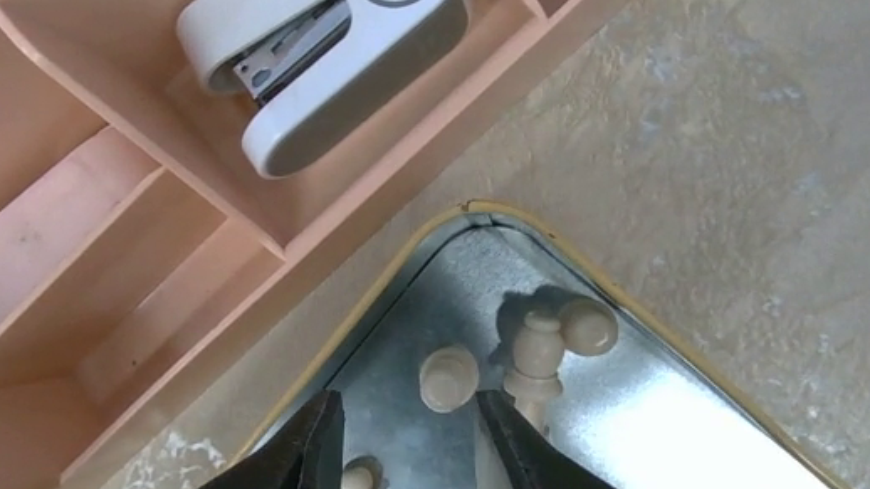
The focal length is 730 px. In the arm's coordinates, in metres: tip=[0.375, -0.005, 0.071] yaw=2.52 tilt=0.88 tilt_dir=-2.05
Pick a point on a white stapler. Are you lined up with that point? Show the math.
White stapler: at (330, 24)
Going straight down, the gripper lands at: (440, 383)
Gap right in the image ≈ -0.018 m
Gap up in the image ≈ 0.082 m
Image right, in the arm's axes = (cos(yaw), sin(yaw)) = (cos(2.52), sin(2.52)) = (-0.813, 0.582)
Image up, in the arm's axes = (-sin(yaw), cos(yaw)) = (-0.582, -0.813)
Move = gap right * image right + gap up * image up = -0.018 * (-0.813, 0.582) + 0.082 * (-0.582, -0.813) = (-0.033, -0.077) m
Goal = tip + move = (0.375, -0.005) + (-0.033, -0.077) = (0.342, -0.082) m
Length of the move = sqrt((-0.033)^2 + (-0.077)^2) = 0.084 m
Lined up (within 0.02 m)? 0.084 >= 0.02, so no
